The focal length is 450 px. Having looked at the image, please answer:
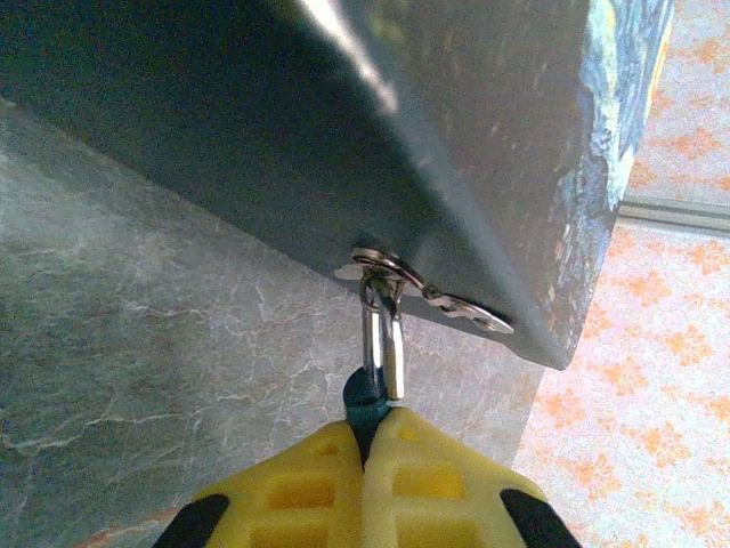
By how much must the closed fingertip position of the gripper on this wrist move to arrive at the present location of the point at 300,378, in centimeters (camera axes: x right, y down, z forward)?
(-2.1, 0.0, 5.9)

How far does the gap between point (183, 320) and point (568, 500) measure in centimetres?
64.2

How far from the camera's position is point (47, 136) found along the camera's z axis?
0.08m

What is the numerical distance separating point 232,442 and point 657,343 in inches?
26.72

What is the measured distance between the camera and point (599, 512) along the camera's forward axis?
0.57 m

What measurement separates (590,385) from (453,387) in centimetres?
44.5

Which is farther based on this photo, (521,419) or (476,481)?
(521,419)

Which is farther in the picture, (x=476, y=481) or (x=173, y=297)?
(x=173, y=297)

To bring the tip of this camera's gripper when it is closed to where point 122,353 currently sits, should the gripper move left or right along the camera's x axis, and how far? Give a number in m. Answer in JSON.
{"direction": "left", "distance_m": 0.053}

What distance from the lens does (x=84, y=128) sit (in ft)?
0.24

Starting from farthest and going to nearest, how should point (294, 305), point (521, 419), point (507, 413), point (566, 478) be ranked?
point (566, 478) → point (521, 419) → point (507, 413) → point (294, 305)

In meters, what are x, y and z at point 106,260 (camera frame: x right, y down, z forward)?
(-0.051, -0.003, 0.089)

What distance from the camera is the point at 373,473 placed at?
0.226ft

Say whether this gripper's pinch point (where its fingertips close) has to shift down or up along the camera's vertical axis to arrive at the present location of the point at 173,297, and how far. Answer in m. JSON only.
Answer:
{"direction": "up", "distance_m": 0.030}

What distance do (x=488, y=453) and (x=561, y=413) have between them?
0.26 metres

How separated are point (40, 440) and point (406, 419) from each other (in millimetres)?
71

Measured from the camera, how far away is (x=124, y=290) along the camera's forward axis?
0.09 m

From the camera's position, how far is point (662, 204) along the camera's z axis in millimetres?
688

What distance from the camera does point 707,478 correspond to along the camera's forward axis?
21.36 inches

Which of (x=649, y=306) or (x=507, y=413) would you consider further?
(x=649, y=306)

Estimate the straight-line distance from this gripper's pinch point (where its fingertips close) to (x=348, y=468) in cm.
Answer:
2.3

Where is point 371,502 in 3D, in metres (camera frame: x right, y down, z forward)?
(0.002, 0.031, 0.061)

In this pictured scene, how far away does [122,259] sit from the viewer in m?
0.09

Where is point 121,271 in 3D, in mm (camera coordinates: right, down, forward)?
(-49, -1, 92)

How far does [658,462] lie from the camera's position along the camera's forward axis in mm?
567

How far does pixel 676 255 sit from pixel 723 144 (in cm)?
17.4

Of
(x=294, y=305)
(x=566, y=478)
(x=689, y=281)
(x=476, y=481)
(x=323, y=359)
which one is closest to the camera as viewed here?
(x=476, y=481)
